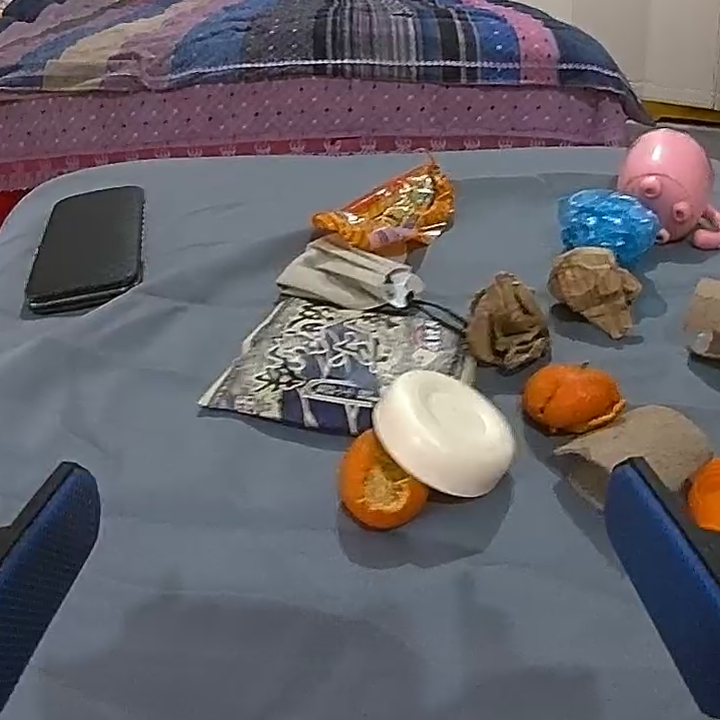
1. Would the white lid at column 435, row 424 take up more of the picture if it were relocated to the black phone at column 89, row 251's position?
no
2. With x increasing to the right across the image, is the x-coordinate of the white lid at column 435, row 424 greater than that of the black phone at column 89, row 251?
yes
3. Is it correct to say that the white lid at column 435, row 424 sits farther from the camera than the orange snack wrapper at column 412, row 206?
no
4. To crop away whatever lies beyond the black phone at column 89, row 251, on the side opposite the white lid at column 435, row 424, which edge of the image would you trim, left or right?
left
